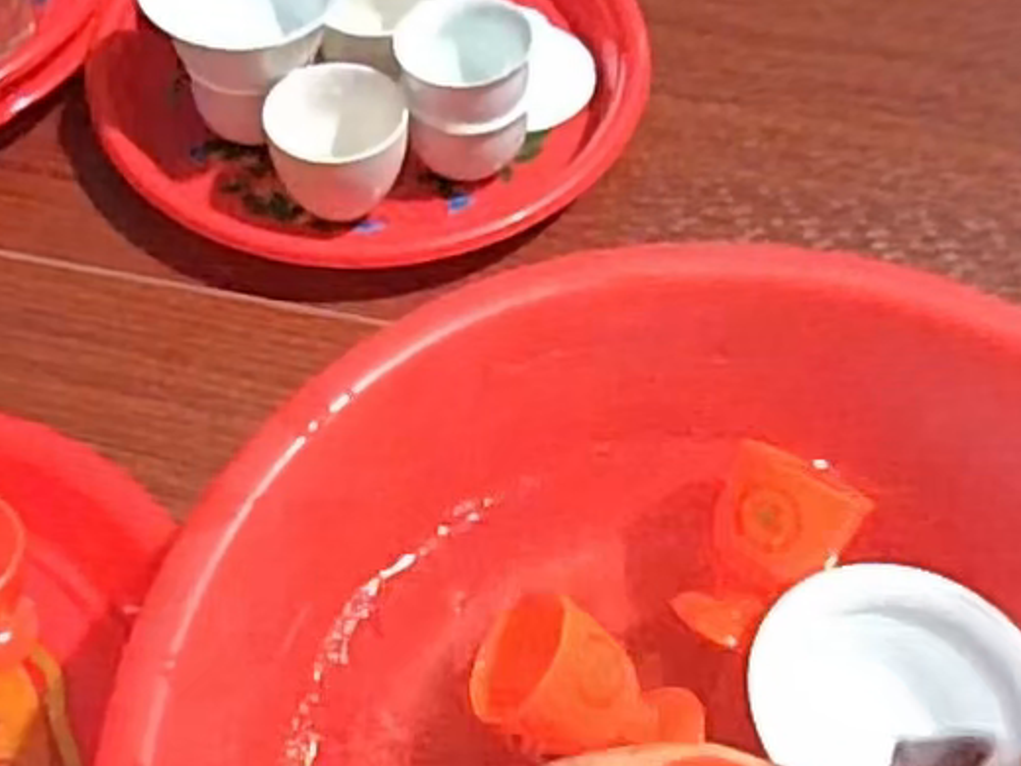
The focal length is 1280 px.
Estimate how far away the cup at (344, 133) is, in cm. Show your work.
Opposite edges: (335, 62), (335, 223)
Physical size ≈ 6.6 cm
Size in pixels = 223 - 62 = 161 px
Distance = focal length * physical size / size in pixels = 1280 * 6.6 / 161 = 52.5 cm
